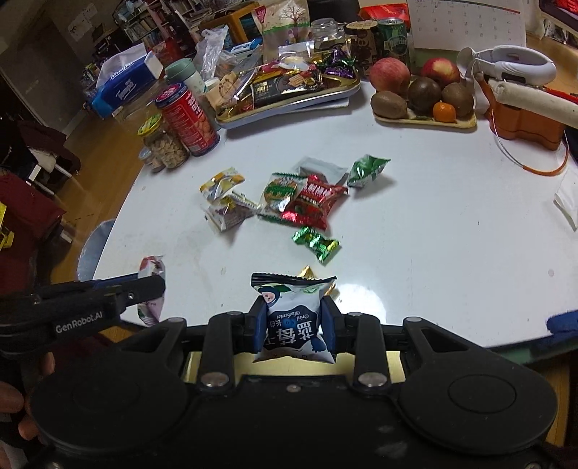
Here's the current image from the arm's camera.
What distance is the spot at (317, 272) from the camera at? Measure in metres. Approximately 0.324 m
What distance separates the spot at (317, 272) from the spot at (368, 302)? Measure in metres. Approximately 0.072 m
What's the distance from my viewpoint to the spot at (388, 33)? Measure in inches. Approximately 14.9 in
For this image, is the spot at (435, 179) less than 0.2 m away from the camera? No
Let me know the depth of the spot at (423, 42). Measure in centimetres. Approximately 38.8 cm
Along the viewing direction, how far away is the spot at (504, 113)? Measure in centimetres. Approximately 29.9 cm
